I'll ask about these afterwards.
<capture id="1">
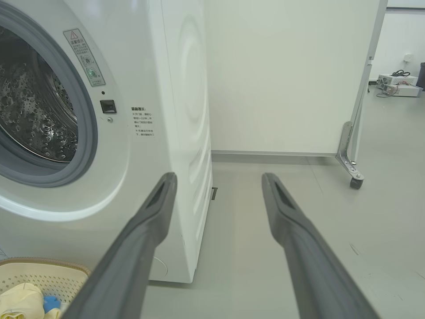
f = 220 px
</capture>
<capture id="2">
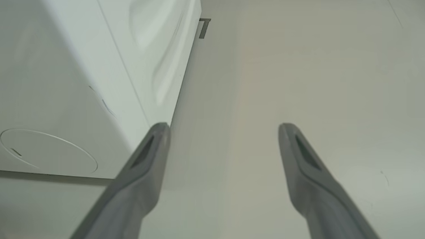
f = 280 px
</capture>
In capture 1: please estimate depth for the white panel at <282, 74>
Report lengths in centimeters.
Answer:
89.0 centimeters
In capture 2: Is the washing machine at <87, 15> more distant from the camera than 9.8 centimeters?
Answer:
yes
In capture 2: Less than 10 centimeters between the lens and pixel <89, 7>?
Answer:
no
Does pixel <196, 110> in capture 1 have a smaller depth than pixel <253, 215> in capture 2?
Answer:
no
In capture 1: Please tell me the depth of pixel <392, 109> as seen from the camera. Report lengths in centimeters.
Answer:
190.1 centimeters
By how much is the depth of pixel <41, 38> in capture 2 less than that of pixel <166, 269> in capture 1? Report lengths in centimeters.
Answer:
31.6 centimeters
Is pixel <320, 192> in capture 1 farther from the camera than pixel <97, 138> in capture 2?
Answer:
yes
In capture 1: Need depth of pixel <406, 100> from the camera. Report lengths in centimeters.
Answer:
213.6 centimeters
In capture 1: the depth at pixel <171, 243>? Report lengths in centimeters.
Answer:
46.6 centimeters
